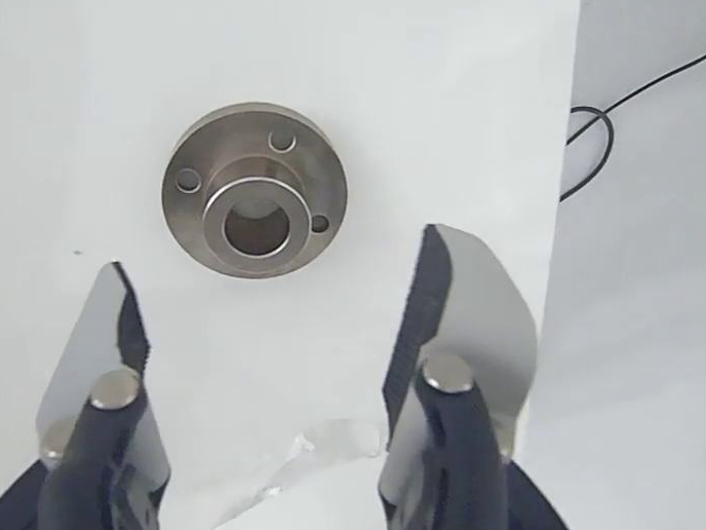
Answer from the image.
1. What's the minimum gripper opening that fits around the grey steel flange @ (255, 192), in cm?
about 5.3 centimetres
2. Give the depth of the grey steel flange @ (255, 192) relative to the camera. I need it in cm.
about 13.2 centimetres
